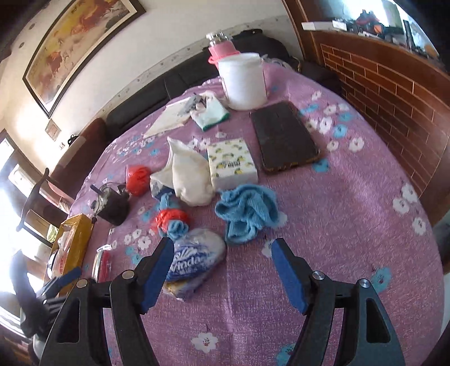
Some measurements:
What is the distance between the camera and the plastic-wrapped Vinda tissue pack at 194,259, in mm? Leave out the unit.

154

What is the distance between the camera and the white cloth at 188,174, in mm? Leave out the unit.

220

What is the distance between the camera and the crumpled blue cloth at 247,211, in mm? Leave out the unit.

156

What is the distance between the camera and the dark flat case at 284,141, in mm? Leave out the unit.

217

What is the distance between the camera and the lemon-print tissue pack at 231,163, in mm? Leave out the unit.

204

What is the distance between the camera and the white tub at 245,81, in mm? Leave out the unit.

263

